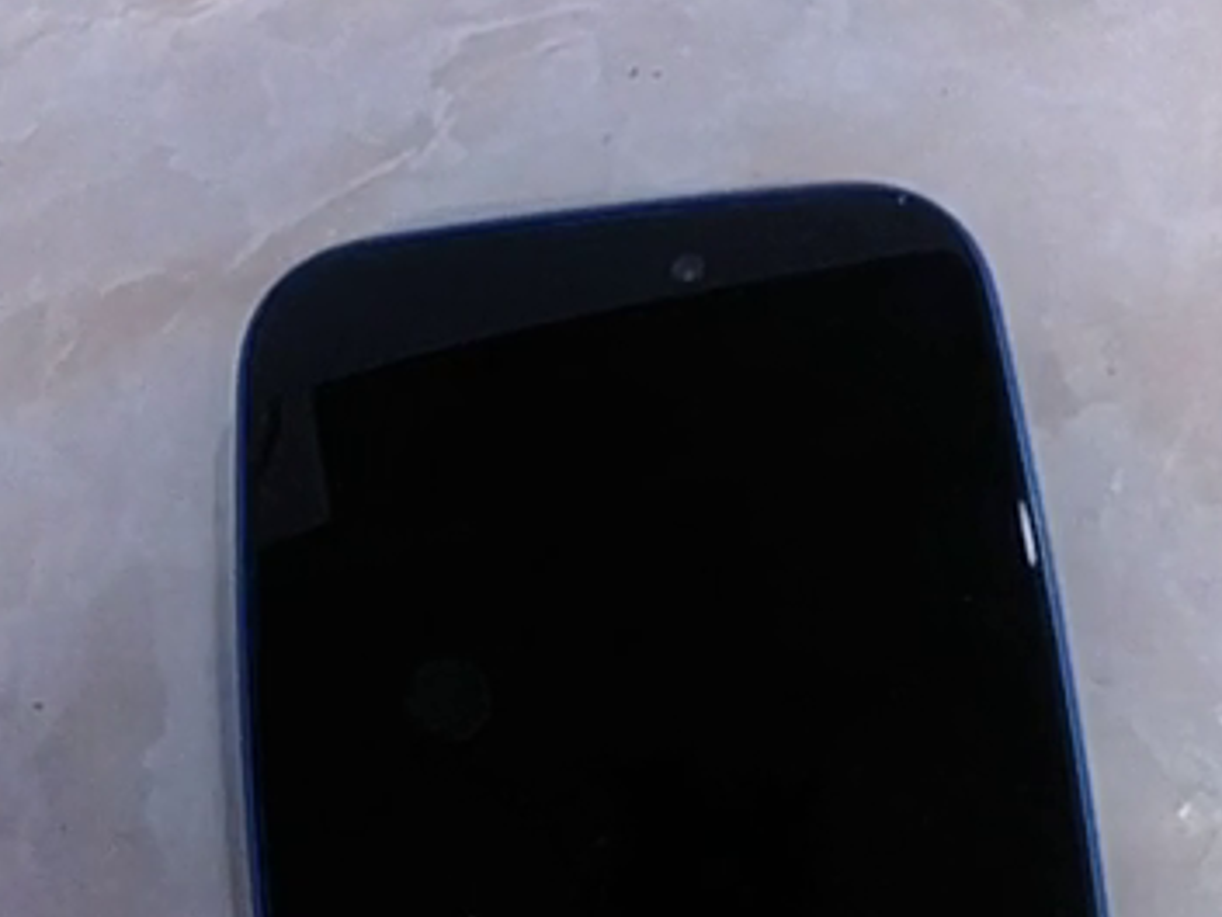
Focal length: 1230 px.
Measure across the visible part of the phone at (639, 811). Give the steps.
Actual size ~ 7.0 cm
Edge pixels: (258, 854), (1080, 762)
Apparent size = sqrt((1080 - 258)**2 + (854 - 762)**2) = 827 px
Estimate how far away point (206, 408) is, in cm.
12.5
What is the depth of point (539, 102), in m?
0.133
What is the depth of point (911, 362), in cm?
10.9
